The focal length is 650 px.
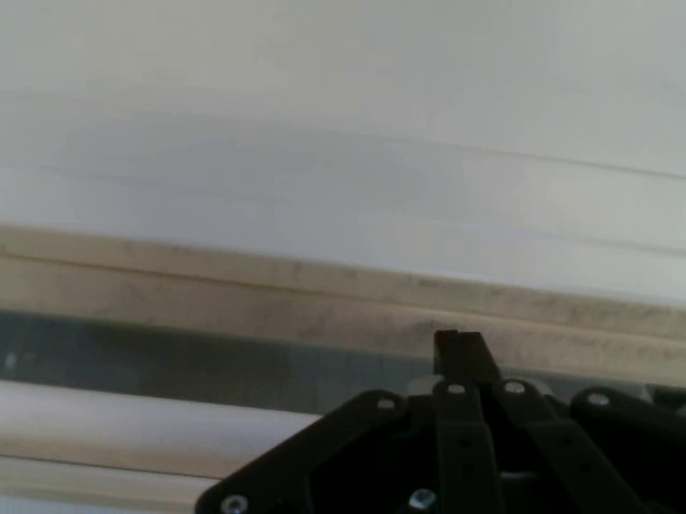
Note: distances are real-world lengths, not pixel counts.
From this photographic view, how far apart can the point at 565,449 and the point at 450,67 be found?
0.603ft

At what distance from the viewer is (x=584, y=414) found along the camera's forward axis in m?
0.130

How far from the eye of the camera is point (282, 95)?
23.8 cm

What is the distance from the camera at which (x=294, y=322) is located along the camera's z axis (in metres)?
0.215

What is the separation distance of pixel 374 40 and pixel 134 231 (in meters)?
0.128

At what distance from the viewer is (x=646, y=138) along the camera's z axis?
0.811ft

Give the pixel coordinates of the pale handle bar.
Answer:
[129,427]

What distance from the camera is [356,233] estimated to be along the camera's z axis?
20.6 centimetres

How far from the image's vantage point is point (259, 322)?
0.707ft

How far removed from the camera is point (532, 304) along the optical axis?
0.678 ft

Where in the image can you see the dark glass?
[160, 359]

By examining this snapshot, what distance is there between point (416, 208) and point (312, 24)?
0.099 metres

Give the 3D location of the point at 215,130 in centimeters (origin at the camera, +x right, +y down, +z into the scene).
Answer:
(-4.4, -4.4, 22.4)

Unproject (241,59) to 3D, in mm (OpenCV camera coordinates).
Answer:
(-39, -75, 246)

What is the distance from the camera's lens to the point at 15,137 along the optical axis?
0.211 meters

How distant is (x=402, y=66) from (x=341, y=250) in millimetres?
93
